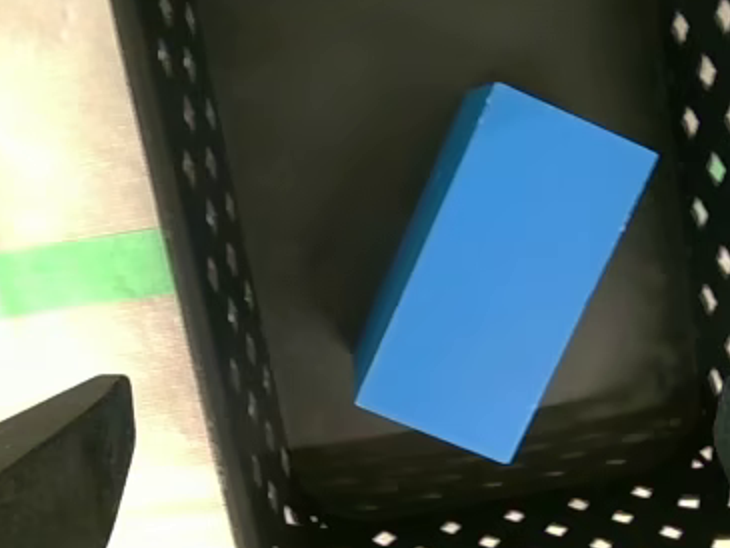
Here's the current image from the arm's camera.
Q: Say the depth of point [631, 81].
A: About 0.214 m
Q: Compute the depth of point [417, 285] in camera coordinates.
A: About 0.179 m
Q: Depth-wise, which is further back, point [601, 229] or point [675, 155]?
A: Point [675, 155]
Q: Depth of point [353, 159] from the viewer?
A: About 0.215 m
Q: Relative to the camera, is point [657, 233] nearer than point [403, 335]? Yes or no?
A: No
Q: Distance from point [675, 155] to point [601, 229]?
A: About 0.054 m
